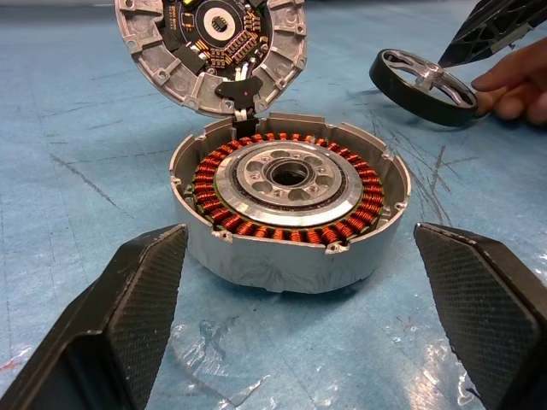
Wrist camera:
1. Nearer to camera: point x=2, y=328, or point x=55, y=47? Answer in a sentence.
Point x=2, y=328 is closer.
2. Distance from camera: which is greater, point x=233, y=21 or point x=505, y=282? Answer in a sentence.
Point x=233, y=21 is the more distant one.
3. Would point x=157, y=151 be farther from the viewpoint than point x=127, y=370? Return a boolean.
True
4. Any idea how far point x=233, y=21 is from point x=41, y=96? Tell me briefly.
Just about 179 millimeters.
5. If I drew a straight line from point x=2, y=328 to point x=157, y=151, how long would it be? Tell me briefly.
Just about 121 millimeters.
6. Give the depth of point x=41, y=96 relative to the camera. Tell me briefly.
253 millimeters.
